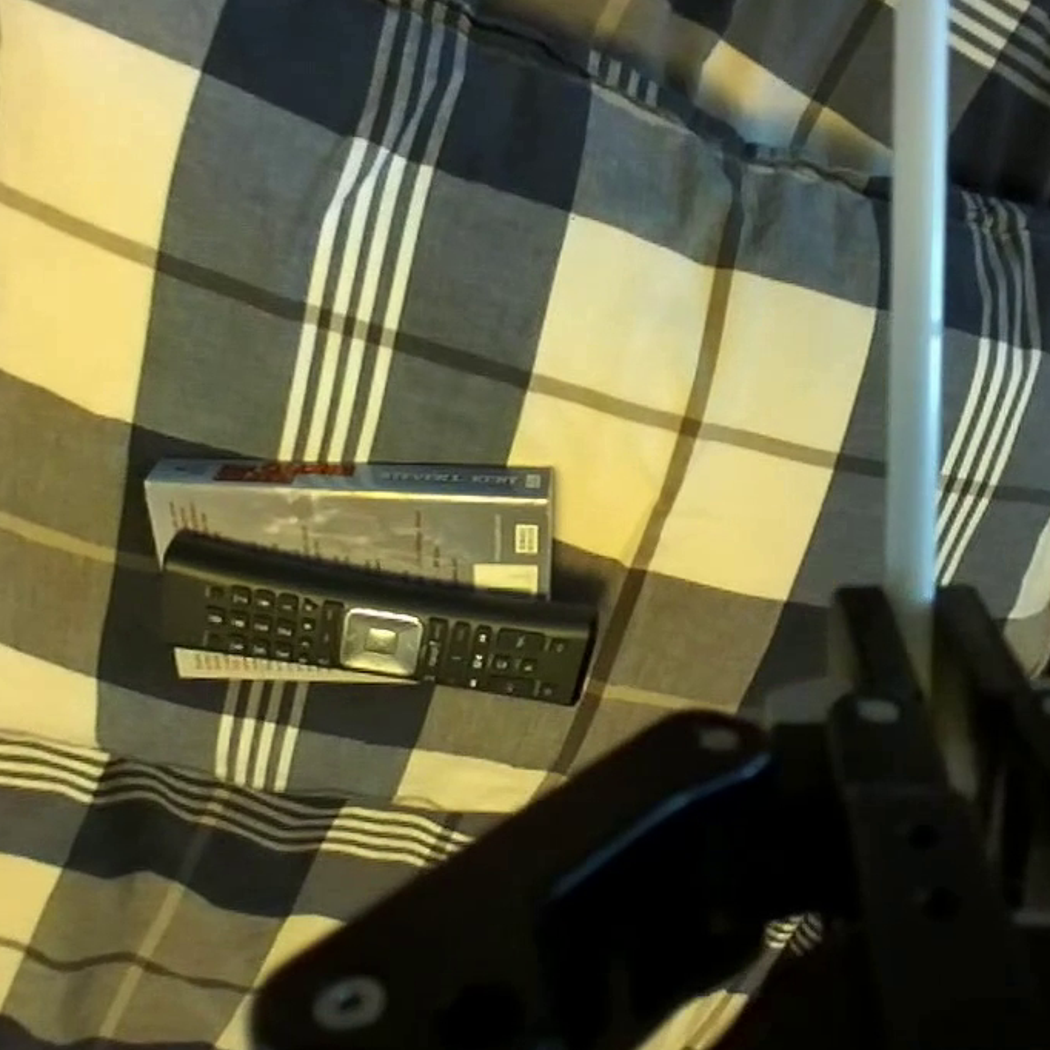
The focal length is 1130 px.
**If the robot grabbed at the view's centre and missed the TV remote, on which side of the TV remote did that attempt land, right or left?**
Right.

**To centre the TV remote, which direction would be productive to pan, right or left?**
Left.

